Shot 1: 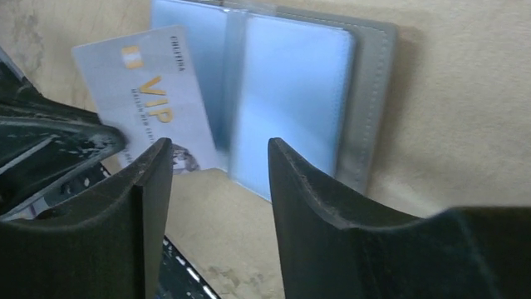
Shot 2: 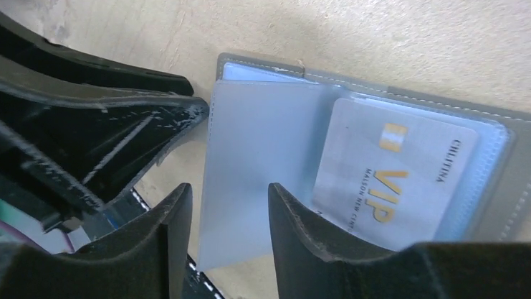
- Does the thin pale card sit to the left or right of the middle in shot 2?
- Right
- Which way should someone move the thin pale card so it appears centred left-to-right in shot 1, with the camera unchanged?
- Right
